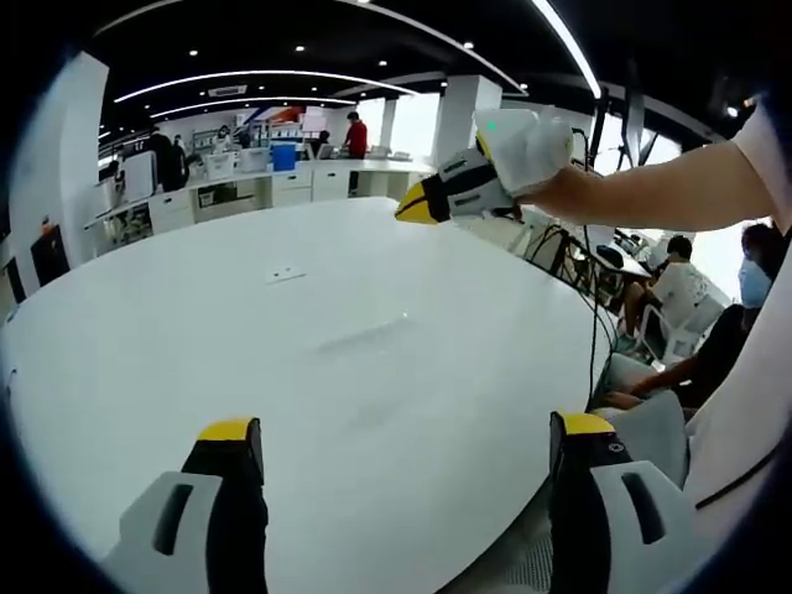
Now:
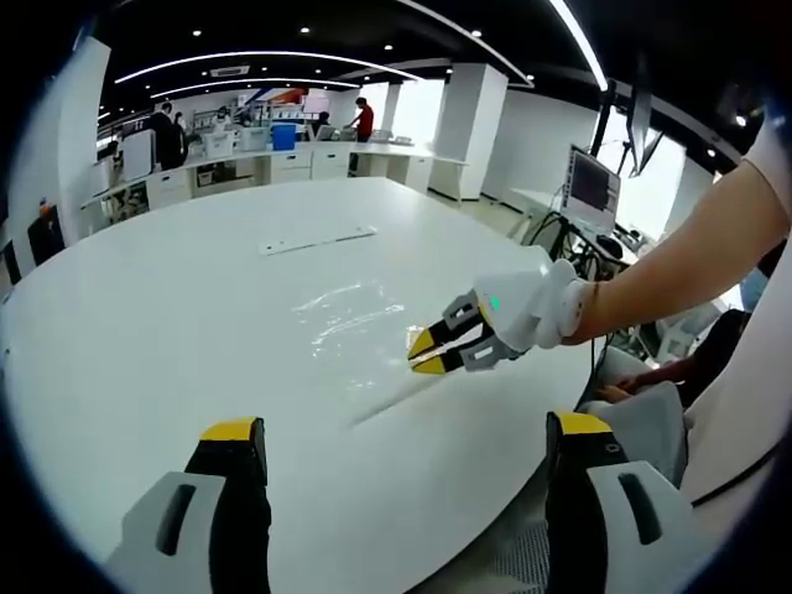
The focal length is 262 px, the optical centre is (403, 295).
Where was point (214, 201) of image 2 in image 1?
[217, 225]
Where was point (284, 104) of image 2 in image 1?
[282, 123]
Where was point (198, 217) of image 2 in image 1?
[202, 242]
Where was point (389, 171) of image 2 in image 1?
[389, 188]
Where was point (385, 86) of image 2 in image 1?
[381, 101]
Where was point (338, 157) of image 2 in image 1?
[338, 176]
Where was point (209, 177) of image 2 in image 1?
[211, 198]
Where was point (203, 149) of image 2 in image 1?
[204, 170]
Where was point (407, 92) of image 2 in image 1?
[403, 106]
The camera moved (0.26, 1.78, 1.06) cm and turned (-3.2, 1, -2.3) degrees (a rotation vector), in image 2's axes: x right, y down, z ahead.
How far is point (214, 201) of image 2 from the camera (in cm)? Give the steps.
Match in image 1: (217, 225)
Lens distortion: too large to triangulate
Estimated depth: about 72.2 cm
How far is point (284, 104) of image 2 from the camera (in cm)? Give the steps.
Match in image 1: (282, 123)
Lens distortion: too large to triangulate
Estimated depth: about 456.6 cm
